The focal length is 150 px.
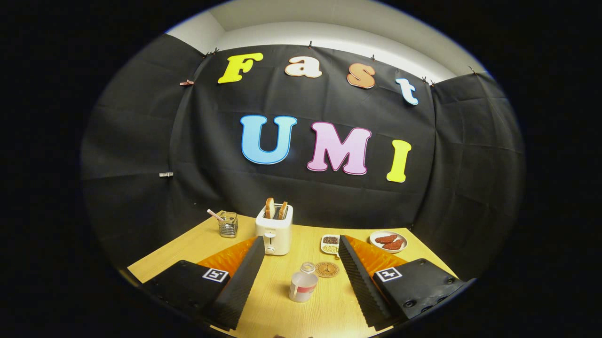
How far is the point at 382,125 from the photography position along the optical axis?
0.848 meters

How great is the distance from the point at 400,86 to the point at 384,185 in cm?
90.9

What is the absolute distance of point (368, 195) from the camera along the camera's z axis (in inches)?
35.00

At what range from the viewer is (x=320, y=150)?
834mm

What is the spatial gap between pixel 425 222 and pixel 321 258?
0.962m

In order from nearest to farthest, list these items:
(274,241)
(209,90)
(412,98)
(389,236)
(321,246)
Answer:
(274,241)
(321,246)
(389,236)
(209,90)
(412,98)

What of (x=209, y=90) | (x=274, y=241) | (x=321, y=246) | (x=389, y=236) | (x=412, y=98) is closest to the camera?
(x=274, y=241)

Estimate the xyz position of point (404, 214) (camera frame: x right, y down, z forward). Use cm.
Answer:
(74.4, 33.9, 94.2)

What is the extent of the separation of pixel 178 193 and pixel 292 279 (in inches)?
38.34

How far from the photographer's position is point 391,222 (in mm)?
937

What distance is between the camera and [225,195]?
81.6 centimetres

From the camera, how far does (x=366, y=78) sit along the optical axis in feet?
2.664

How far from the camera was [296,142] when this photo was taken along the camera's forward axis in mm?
822

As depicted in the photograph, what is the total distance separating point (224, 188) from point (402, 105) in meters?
1.353

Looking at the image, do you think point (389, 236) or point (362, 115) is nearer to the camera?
point (389, 236)

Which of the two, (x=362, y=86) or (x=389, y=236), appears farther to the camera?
(x=362, y=86)

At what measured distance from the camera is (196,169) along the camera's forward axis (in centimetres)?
78.4

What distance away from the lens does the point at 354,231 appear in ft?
2.463

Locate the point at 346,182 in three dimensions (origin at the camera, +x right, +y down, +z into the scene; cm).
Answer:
(24.1, 5.0, 86.8)

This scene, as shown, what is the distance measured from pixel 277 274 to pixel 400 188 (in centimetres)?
94.3

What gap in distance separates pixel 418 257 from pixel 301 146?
2.953ft

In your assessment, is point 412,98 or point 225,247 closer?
point 225,247

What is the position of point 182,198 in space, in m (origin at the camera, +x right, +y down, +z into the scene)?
(-0.822, 0.182, 0.786)
